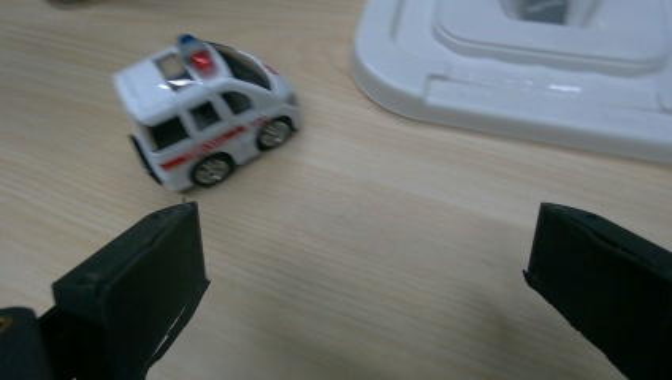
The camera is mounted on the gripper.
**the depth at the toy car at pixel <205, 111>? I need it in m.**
0.115m

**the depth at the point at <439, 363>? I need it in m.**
0.099m

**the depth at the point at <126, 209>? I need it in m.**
0.134m

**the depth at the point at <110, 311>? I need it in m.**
0.053m

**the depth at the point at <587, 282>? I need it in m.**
0.069m

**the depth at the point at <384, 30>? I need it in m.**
0.160m

